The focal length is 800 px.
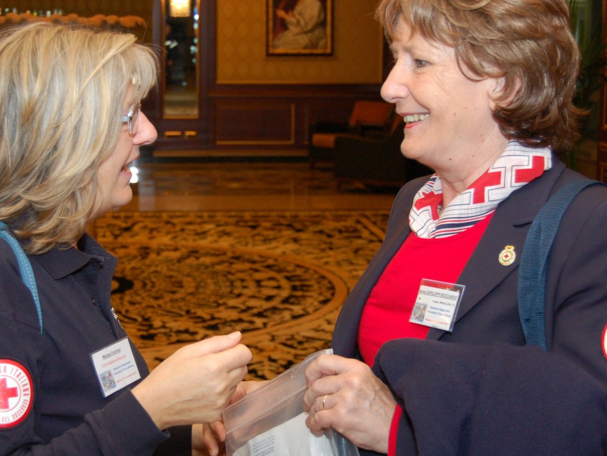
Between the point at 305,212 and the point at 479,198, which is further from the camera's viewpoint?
the point at 305,212

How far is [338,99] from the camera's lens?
13.7 meters

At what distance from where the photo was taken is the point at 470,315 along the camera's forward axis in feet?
4.75

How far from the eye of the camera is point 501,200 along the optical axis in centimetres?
156

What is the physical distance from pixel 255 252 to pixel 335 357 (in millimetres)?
5462

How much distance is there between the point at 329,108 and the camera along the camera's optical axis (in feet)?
45.1

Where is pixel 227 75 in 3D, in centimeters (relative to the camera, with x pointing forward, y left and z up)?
(1359, 129, 259)

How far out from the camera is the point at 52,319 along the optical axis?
51.9 inches

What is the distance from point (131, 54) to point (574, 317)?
91 cm

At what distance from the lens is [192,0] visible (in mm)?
13242

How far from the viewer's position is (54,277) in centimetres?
139

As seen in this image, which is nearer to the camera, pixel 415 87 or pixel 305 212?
pixel 415 87

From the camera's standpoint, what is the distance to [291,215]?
8531mm

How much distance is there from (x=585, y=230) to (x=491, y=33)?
0.42m

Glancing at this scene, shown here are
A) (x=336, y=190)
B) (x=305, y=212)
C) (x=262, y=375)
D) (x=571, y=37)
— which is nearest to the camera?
(x=571, y=37)

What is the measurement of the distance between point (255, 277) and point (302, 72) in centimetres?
823

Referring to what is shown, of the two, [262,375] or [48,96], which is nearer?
[48,96]

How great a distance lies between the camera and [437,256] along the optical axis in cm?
161

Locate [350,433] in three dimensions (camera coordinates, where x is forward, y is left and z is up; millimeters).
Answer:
(1356, -78, -345)

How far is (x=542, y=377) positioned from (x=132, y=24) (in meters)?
4.65

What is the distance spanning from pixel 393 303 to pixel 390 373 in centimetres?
35

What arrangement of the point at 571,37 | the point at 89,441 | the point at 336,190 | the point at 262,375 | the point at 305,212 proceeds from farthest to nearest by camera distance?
the point at 336,190
the point at 305,212
the point at 262,375
the point at 571,37
the point at 89,441

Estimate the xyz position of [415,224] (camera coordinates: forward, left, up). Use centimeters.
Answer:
(176, -24, 1)
